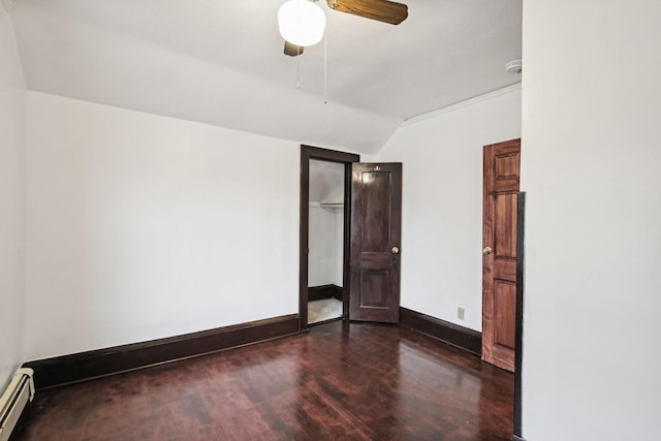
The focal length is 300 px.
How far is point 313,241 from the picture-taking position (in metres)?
5.14

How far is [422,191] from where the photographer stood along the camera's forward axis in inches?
147

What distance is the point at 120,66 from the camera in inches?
91.3

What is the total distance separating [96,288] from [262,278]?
4.93ft

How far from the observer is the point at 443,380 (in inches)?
101

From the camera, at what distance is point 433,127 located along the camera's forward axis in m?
3.60

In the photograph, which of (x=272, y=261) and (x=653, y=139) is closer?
(x=653, y=139)

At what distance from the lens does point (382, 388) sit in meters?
2.42

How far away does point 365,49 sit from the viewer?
2.22 meters

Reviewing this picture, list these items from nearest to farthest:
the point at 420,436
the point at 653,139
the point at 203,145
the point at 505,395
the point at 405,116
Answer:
the point at 653,139, the point at 420,436, the point at 505,395, the point at 203,145, the point at 405,116

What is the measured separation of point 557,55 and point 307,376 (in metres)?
2.77

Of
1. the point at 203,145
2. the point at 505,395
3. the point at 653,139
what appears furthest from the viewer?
the point at 203,145

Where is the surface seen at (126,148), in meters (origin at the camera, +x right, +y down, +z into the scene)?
(-1.81, -0.64, 2.67)

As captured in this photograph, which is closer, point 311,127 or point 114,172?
point 114,172

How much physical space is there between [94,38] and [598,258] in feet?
10.6

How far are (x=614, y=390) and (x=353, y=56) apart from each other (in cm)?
247

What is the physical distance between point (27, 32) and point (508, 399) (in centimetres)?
425

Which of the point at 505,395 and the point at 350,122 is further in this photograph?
the point at 350,122

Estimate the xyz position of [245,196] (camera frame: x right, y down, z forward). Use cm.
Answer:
(-94, -26, 331)

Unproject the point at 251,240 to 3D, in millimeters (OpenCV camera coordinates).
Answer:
(-884, 220, 3367)

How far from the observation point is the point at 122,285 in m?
2.66

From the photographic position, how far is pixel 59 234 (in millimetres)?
2410

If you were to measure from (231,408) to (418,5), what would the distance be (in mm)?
2917
